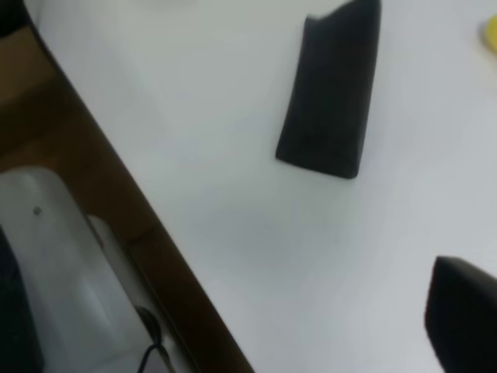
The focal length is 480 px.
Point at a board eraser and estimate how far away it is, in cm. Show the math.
Pixel: (321, 139)
Edge pixels: (296, 76), (371, 90)
Size in pixels = √((371 - 296)² + (90 - 76)²) = 76 px
Real size ≈ 6.7 cm
Depth = focal length × real size / size in pixels = 480 × 6.7 / 76 = 42.3 cm
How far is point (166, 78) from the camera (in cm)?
43.6
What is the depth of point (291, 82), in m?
0.43
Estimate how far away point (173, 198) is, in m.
0.39
